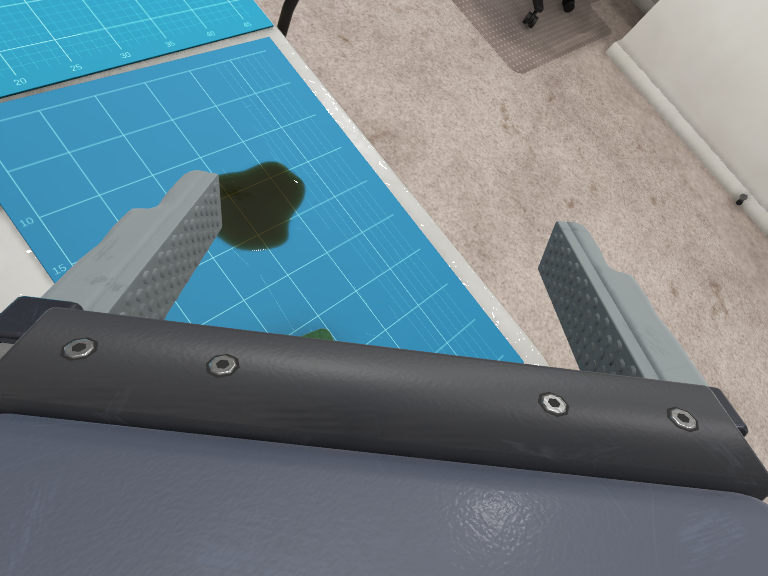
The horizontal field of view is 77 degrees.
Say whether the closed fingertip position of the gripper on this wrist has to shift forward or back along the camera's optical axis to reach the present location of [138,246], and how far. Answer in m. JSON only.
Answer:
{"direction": "back", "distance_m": 0.048}

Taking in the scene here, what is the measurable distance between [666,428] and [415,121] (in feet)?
5.690

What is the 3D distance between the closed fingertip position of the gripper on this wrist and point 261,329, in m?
0.304

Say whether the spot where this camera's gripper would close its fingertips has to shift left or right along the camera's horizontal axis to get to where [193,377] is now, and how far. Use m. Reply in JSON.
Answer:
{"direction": "left", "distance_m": 0.028}

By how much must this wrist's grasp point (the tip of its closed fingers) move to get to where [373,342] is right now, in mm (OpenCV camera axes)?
(-11, 76, 313)

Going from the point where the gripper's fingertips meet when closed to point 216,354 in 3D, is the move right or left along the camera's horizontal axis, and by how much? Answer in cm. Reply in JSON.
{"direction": "left", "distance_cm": 2.6}

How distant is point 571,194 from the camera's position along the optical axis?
1865 millimetres

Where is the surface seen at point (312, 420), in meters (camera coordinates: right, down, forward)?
(-0.010, 0.018, 0.065)

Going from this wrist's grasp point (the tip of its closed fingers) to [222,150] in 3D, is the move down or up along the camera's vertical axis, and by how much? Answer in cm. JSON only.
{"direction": "up", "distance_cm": 12.0}

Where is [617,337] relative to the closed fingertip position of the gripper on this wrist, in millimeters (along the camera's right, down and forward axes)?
(55, 34, -49)

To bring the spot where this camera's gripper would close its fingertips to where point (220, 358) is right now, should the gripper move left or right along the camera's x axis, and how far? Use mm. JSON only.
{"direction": "left", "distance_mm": 25}

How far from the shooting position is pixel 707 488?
67mm

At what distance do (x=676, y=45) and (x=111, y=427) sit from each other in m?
2.763

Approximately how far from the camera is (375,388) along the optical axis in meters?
0.071

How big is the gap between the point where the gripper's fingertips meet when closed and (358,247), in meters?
0.351

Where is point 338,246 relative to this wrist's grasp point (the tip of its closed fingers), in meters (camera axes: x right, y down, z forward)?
(-0.049, -0.022, 0.340)

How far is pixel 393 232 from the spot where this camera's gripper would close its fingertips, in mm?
376

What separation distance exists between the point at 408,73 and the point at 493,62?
0.457 metres

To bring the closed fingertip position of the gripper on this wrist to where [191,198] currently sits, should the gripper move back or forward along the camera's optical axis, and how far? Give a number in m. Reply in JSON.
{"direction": "back", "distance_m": 0.025}

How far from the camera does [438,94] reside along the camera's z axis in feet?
5.894
